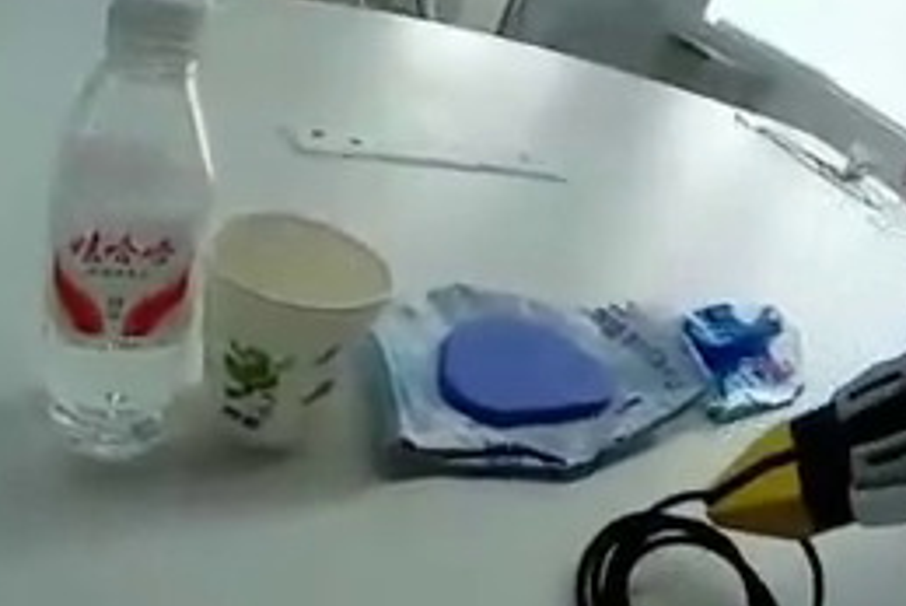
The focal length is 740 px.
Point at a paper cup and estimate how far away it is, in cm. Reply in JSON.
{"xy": [267, 341], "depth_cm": 26.7}
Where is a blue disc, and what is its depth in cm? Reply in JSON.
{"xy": [515, 376], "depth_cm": 38.2}
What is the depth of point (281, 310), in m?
0.258
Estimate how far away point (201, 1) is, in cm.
19.6
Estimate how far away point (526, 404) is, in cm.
36.4
